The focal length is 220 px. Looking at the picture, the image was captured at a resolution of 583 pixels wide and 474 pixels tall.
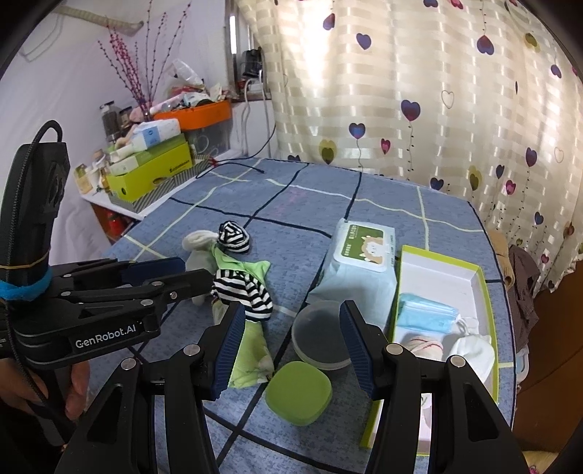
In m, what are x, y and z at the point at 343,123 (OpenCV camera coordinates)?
(0.145, -0.345, 0.544)

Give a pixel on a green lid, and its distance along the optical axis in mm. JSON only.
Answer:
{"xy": [299, 393], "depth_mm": 152}

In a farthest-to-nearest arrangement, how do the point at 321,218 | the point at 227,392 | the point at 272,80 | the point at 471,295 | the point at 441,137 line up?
the point at 272,80 → the point at 441,137 → the point at 321,218 → the point at 471,295 → the point at 227,392

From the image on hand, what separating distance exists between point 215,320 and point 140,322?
16.9 cm

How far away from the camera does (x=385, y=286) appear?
225 millimetres

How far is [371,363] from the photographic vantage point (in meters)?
0.070

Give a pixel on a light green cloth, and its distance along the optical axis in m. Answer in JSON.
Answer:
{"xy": [250, 357], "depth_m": 0.201}

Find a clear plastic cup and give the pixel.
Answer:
(321, 339)

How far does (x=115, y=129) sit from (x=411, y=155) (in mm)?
1274

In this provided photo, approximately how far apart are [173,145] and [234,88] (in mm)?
315

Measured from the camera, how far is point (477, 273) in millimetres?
272

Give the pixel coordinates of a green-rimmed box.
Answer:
(484,291)

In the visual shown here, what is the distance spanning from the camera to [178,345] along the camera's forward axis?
0.780 feet

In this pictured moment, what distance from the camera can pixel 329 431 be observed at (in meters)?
0.163

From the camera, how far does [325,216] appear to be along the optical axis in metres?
0.429

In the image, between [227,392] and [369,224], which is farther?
[369,224]

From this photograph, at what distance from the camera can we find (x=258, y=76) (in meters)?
0.631

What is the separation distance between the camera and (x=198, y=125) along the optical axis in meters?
0.623

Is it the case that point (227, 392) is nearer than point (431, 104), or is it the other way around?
point (227, 392)

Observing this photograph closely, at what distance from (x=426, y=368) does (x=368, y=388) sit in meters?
0.024

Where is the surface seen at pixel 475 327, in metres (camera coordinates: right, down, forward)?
(0.267, 0.115, 0.227)
